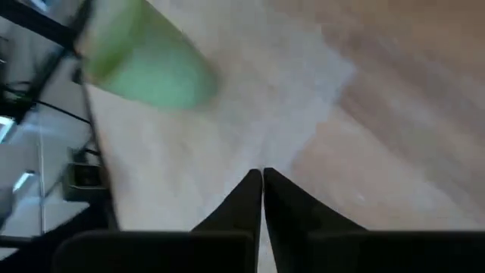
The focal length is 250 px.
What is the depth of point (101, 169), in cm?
35.8
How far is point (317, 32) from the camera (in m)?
0.226
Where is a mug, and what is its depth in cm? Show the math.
Location: (148, 64)
Edges: (138, 100), (165, 17)
Apparent size = √((165 − 138)² + (100 − 17)²) = 87 px
Actual size ≈ 7.7 cm
Depth = focal length × actual size / apparent size = 250 × 7.7 / 87 = 22.1 cm
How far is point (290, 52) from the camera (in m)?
0.238
